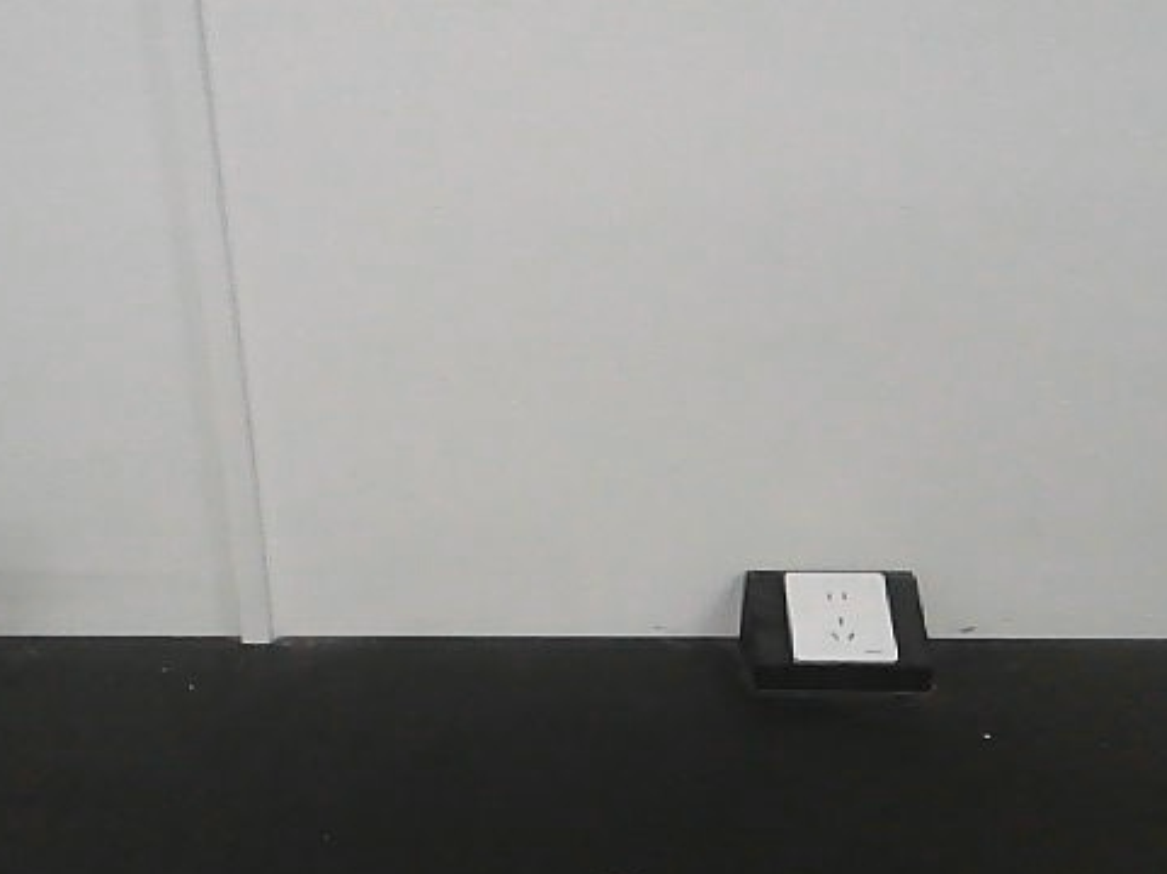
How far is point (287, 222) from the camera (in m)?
0.93
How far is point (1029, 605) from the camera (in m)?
1.07
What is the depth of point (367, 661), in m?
1.04
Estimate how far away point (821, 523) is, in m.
1.03
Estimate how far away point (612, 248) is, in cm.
93.4
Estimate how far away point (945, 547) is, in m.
1.04
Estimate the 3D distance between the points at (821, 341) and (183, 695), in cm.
60.3
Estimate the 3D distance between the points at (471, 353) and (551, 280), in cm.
8.8
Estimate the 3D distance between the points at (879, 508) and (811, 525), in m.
0.06
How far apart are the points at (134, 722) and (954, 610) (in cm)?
71.1
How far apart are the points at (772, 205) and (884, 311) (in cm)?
12.6
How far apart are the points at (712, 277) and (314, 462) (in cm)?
36.2
